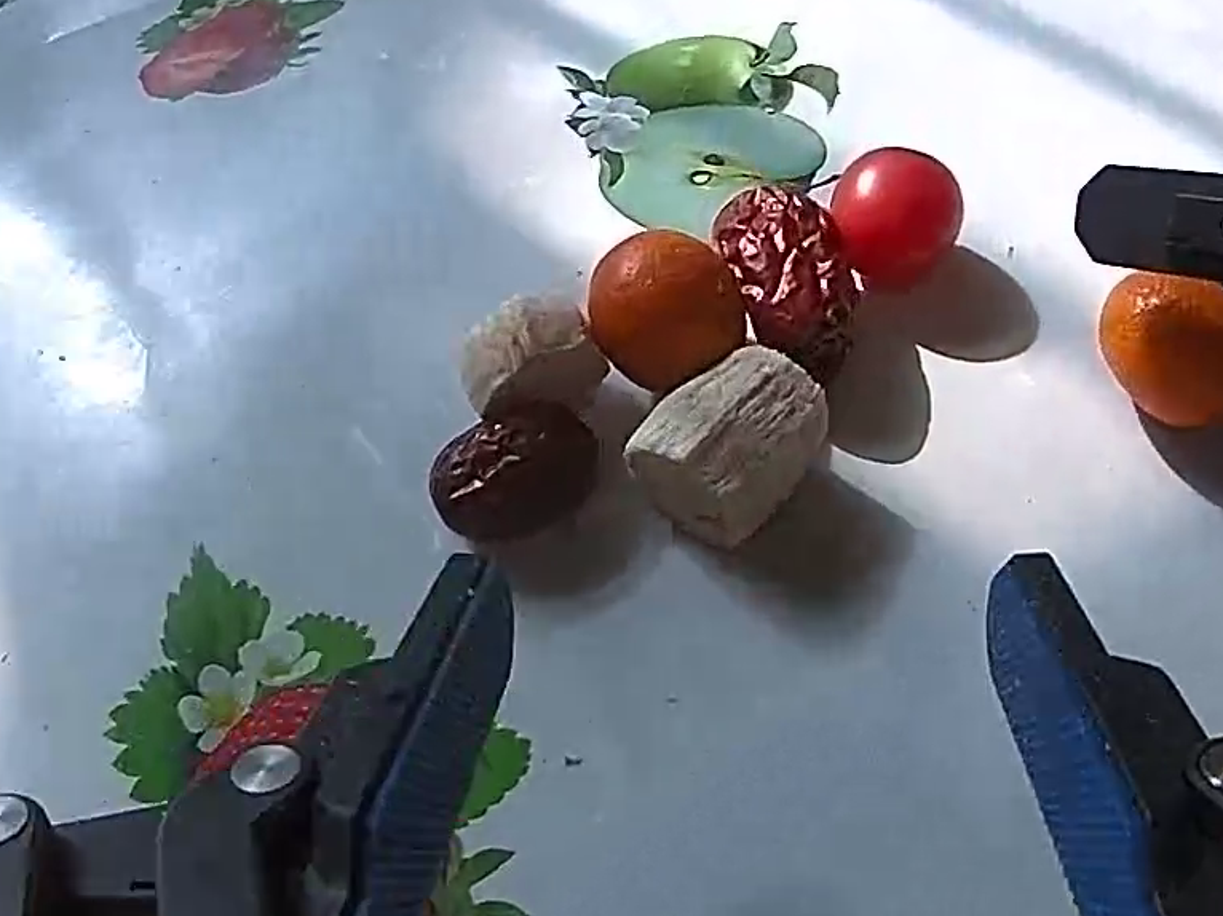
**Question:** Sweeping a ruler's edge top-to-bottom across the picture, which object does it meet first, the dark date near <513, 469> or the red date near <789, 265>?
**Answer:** the red date

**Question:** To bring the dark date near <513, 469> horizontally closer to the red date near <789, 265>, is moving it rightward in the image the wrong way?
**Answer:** no

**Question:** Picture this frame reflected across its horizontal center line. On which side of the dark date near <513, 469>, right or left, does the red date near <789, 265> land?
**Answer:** right

